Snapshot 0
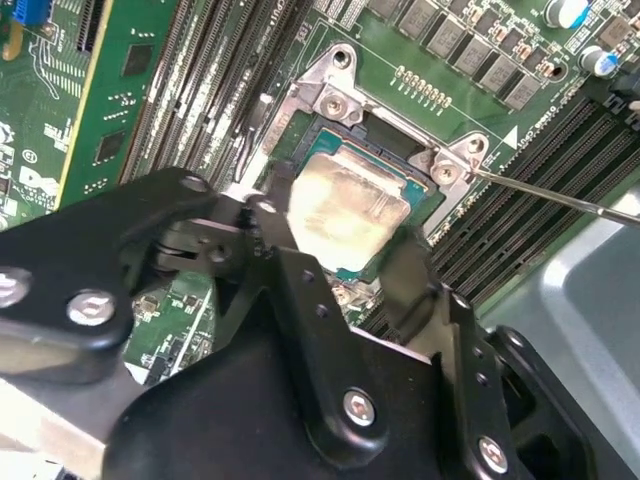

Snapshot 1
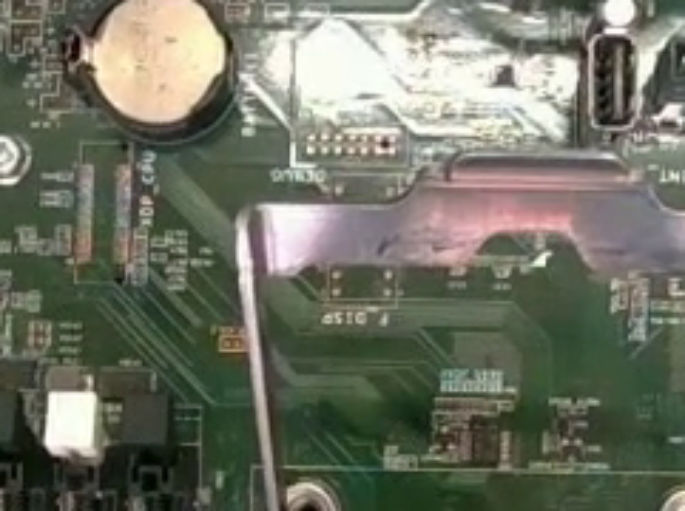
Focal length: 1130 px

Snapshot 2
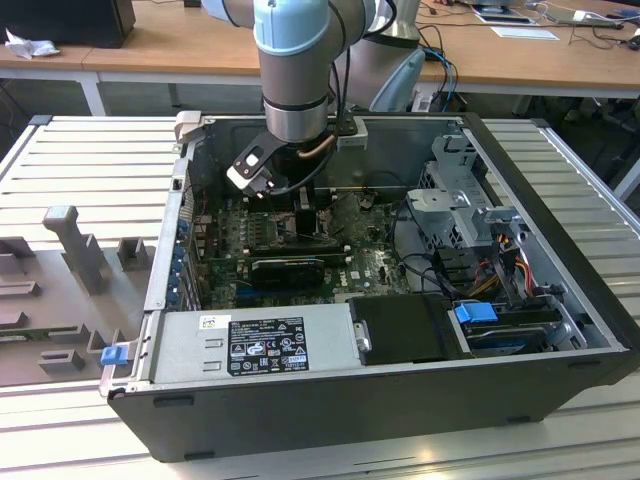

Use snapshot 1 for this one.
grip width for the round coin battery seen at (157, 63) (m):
0.023
